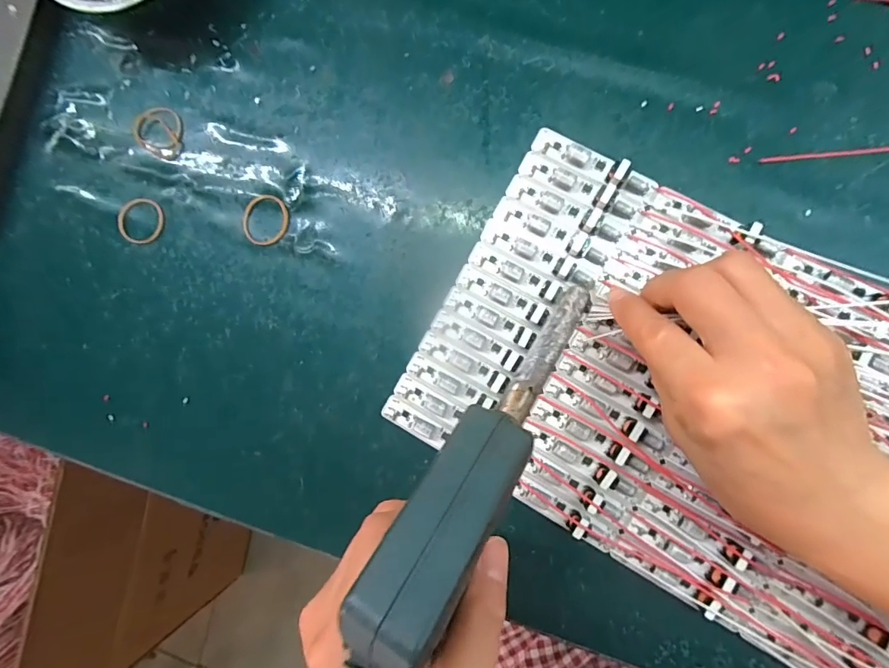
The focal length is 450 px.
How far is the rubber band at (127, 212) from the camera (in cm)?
28.7
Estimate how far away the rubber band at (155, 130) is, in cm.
29.0
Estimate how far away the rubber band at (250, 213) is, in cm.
27.7
